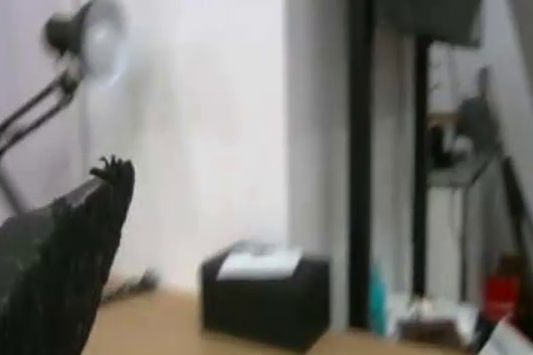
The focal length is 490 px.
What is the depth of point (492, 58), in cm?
281.1
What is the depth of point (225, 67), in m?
0.93
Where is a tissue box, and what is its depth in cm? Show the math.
Pixel: (265, 294)
Endpoints: (199, 277), (329, 308)
Apparent size = √((329 - 199)² + (308 - 277)²) = 134 px
True size ≈ 22.4 cm
Distance = focal length × true size / apparent size = 490 × 22.4 / 134 = 81.9 cm
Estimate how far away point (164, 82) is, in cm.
100.6
